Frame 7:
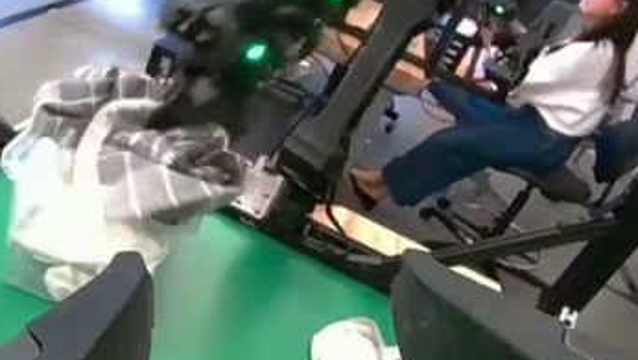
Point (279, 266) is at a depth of 0.80 m.
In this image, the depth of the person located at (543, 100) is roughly 2.19 m.
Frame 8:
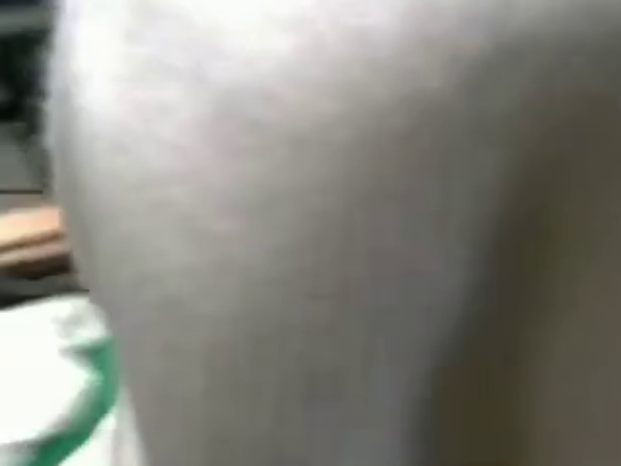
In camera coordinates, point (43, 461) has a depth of 0.50 m.
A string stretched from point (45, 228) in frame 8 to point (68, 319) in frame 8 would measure 0.17 m.
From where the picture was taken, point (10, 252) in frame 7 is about 0.55 m away.
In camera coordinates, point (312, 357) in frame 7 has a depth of 0.67 m.
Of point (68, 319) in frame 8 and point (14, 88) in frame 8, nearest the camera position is point (68, 319) in frame 8.
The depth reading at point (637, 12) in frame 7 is 2.17 m.
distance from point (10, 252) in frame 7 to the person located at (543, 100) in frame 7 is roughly 1.98 m
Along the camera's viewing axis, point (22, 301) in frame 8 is 0.58 m out.
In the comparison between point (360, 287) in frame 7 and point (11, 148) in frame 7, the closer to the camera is point (11, 148) in frame 7.
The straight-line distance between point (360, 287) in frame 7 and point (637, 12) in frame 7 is 1.80 m.
